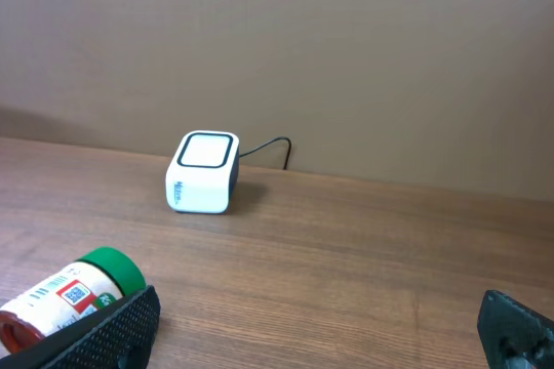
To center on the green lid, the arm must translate left.
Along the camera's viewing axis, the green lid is 28.7 cm out.
